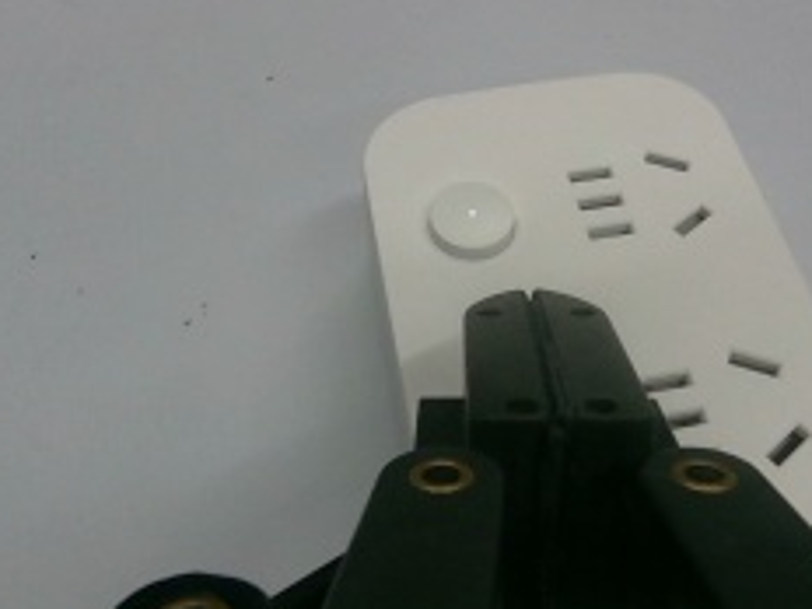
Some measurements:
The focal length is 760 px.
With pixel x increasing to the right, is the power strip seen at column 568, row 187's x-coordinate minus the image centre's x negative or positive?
Positive.

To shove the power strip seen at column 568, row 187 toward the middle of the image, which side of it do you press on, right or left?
Right.

